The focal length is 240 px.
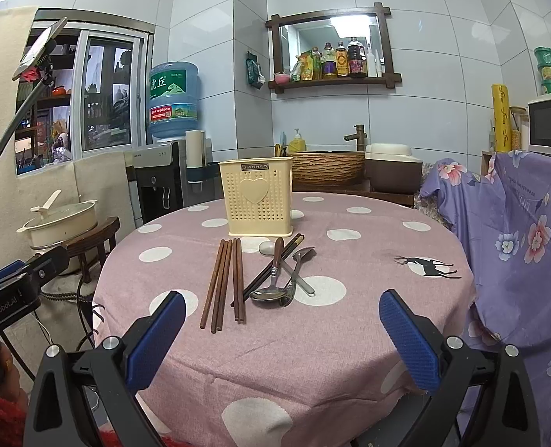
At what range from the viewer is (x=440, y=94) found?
0.938m

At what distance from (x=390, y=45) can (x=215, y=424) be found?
159.0cm

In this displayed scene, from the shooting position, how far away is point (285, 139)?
54.89 inches

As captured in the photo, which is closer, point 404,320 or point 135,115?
point 404,320

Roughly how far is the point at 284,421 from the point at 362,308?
6.00 inches

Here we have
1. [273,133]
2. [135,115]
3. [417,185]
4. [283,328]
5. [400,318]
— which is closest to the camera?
[400,318]

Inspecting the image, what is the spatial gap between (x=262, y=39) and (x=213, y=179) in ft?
3.071

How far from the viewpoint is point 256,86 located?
114.2 centimetres

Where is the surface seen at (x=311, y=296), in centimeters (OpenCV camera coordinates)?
(4.4, 9.0, 28.4)

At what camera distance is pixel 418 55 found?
0.909 metres

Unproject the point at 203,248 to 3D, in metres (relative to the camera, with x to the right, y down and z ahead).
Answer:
(-0.139, 0.047, 0.444)

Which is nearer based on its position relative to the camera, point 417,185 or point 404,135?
point 417,185

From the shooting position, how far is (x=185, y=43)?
1037 millimetres

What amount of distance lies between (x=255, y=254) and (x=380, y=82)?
1176 millimetres

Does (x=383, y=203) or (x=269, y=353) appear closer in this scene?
(x=269, y=353)

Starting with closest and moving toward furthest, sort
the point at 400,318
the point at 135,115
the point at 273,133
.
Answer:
the point at 400,318
the point at 135,115
the point at 273,133

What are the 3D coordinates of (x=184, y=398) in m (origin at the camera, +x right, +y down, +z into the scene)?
(-0.086, 0.161, 0.167)

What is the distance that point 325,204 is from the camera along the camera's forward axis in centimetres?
71.7

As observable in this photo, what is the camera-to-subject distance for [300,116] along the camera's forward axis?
1.324 metres

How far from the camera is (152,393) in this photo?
0.169 meters

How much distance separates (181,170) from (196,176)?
0.261 feet

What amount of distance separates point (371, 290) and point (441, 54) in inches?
55.85

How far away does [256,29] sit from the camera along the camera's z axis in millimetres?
1090
